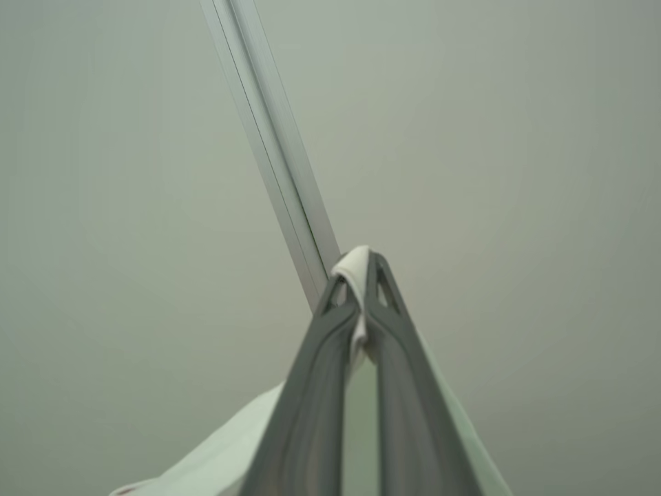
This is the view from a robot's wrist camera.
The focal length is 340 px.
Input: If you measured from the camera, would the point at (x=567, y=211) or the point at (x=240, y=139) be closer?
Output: the point at (x=567, y=211)
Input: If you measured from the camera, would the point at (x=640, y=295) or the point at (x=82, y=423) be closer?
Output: the point at (x=640, y=295)
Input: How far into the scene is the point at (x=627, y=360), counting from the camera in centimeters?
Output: 38.3 centimetres
